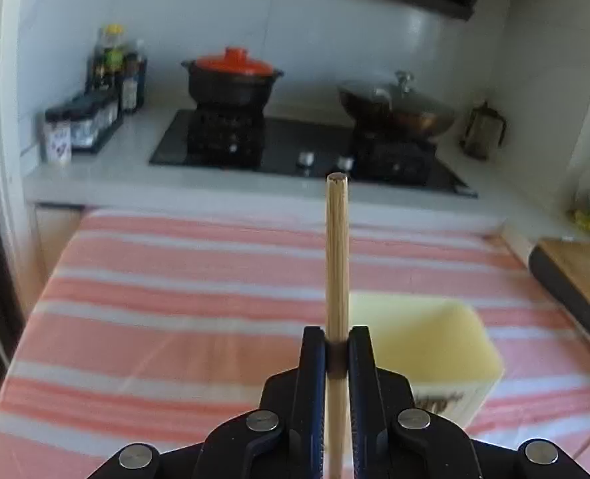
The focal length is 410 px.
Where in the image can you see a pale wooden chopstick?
(336, 260)

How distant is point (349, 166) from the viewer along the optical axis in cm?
88.9

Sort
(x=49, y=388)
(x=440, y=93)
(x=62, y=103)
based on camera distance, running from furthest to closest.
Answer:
(x=440, y=93), (x=62, y=103), (x=49, y=388)

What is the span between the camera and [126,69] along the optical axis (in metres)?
0.989

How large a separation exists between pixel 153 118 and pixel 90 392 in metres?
0.817

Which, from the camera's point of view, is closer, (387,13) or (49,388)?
(49,388)

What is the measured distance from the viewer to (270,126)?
3.600 ft

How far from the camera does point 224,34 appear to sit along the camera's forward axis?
1.079 metres

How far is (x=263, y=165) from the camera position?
0.848 metres

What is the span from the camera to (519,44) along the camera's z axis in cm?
105.1

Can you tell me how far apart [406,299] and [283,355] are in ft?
0.542

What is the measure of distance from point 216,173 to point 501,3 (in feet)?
3.613

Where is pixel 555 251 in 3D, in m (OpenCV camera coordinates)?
(0.507, 0.026, 0.689)

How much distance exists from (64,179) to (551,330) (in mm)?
906

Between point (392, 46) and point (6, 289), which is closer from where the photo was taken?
point (6, 289)

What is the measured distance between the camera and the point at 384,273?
67.4 centimetres

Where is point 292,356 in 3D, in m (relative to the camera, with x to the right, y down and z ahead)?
(-0.004, 0.142, 0.487)

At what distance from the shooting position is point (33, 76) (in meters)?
0.626
